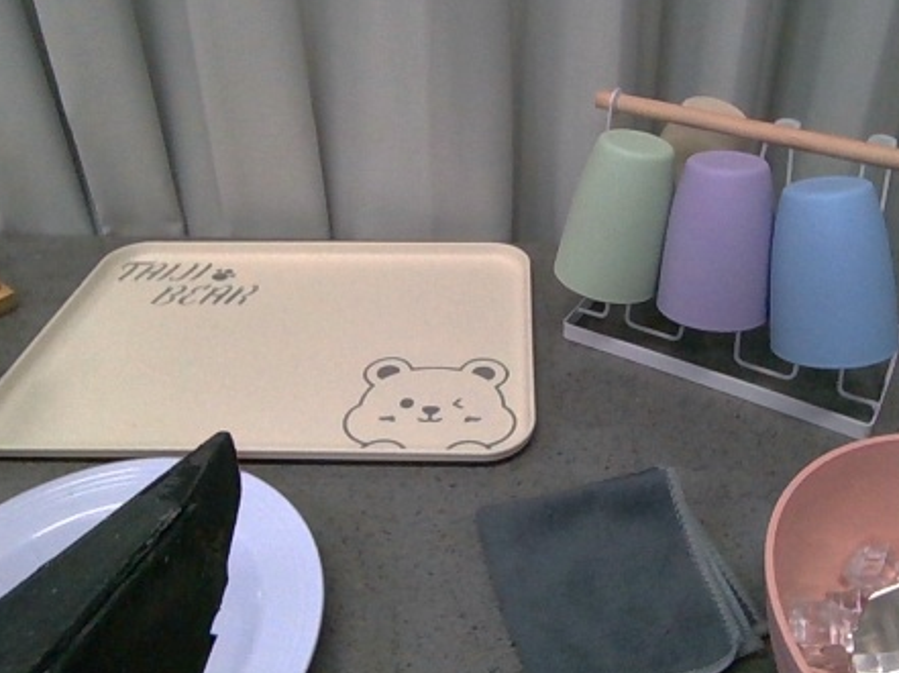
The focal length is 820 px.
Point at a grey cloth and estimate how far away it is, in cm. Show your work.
Location: (622, 602)
Edge pixels: (504, 617), (721, 563)
Span in the image = sqrt((721 - 504)**2 + (617 - 563)**2) = 224 px
Physical span ~ 12.0 cm
Distance from the camera = focal length * physical span / span in the image = 820 * 12.0 / 224 = 43.9 cm
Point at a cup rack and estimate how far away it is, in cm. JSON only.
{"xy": [736, 364], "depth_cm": 59.6}
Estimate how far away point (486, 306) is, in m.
0.681
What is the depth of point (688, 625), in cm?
40.5
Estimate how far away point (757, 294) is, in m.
0.534
